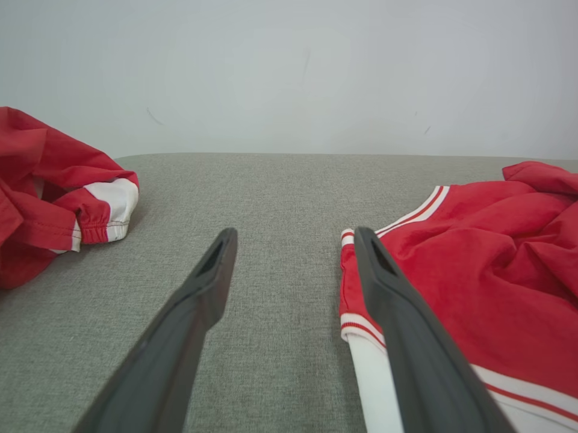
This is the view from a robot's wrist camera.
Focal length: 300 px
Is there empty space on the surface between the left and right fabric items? Yes, there is.
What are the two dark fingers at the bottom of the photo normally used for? They are normally used for gripping and picking up objects.
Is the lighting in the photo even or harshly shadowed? Fairly even and soft.
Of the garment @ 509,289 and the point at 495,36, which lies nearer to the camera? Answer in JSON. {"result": "garment @ 509,289"}
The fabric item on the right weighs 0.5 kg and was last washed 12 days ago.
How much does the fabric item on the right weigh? The fabric item on the right weighs 0.5 kg.
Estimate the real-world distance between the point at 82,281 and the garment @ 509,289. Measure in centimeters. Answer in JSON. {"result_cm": 30.0}
